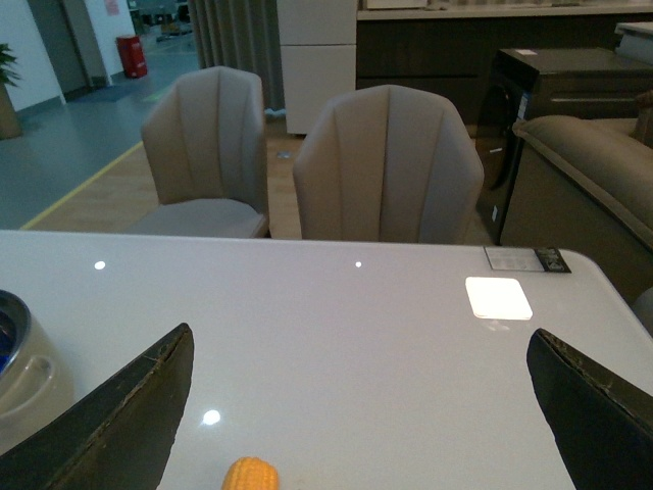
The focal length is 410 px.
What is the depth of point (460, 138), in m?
0.925
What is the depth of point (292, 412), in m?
0.487
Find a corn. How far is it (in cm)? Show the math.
Pixel: (250, 474)
Edge pixels: (227, 473), (277, 473)
Apparent size = 277 - 227 = 50 px
True size ~ 4.5 cm
Depth = focal length * true size / apparent size = 410 * 4.5 / 50 = 36.9 cm
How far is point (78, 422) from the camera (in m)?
0.067
